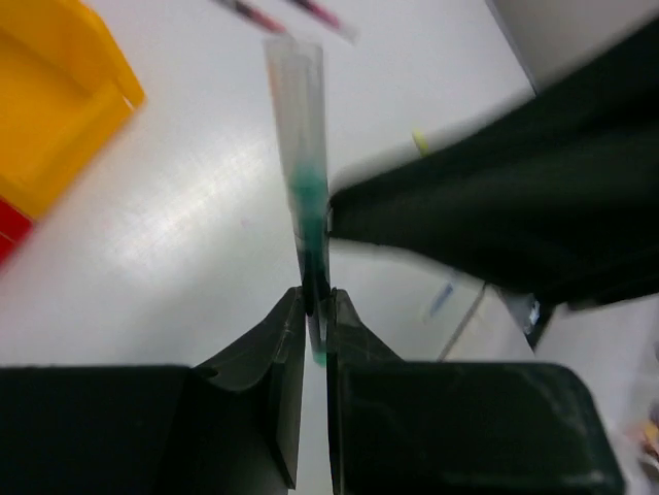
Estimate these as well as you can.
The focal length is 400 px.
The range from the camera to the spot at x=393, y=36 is 47.9 centimetres.
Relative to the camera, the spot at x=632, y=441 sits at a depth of 66.5 centimetres.
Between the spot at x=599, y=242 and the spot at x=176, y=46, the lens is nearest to the spot at x=599, y=242.
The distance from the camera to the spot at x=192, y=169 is 34.0 centimetres.
